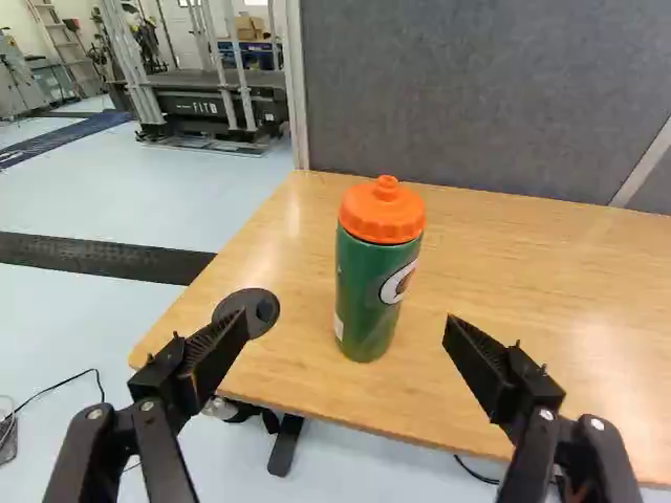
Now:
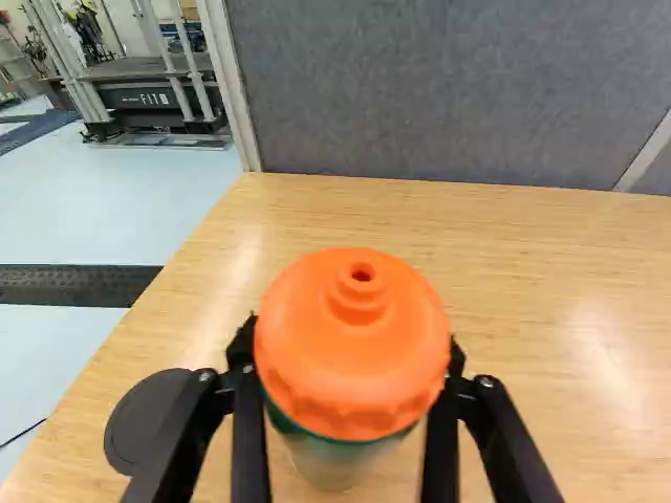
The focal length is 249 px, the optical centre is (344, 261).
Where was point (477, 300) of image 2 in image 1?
[477, 267]
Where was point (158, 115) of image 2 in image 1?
[206, 122]
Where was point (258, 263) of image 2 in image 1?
[309, 230]
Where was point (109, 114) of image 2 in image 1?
[163, 118]
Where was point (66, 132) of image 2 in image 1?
[121, 130]
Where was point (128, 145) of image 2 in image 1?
[176, 146]
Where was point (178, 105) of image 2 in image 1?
[225, 114]
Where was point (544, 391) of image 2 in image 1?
[520, 325]
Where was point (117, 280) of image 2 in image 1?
[167, 260]
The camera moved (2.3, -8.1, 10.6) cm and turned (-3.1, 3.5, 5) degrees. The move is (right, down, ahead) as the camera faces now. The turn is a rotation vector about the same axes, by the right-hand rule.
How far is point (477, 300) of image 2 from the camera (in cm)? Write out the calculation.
Match in image 1: (477, 267)
Lens distortion: small
With the camera's turn undone = (477, 267) rotated by (3.1, -3.5, -5) degrees = (458, 243)
Disparity in y = 243 - 300 = -57 px
Pixels from centre = 243 - 261 = -18 px
Depth = (focal length * move down - pixels from centre * move ahead) / disparity = (249 * (-8.1) - (-18) * 10.6) / (-57) = (-2016.9 - (-190.8)) / (-57) = -1826.1 / (-57) = 32.0 cm
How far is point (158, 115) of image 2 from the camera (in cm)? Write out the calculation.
Match in image 1: (206, 122)
Lens distortion: small
With the camera's turn undone = (206, 122) rotated by (3.1, -3.5, -5) degrees = (167, 112)
Disparity in x = 167 - 158 = 9 px, too small to triangulate
Estimated depth: about 215.5 cm
